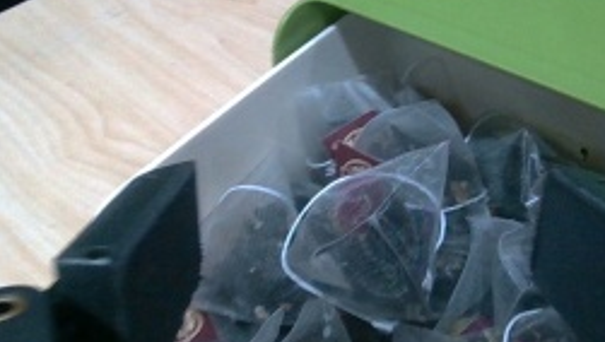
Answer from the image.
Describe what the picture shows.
Two black gripper fingers are positioned over a white and green container filled with see-through mesh tea bags with dark red tags, on a light wood-grain surface.
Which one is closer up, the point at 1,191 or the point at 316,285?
The point at 316,285
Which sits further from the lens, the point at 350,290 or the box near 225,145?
The box near 225,145
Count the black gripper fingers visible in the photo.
Two.
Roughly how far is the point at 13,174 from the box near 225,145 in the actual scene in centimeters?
20.7 cm
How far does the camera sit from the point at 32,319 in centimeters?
6.1 cm
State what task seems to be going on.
The gripper seems to be reaching into an open container to pick up a tea bag.
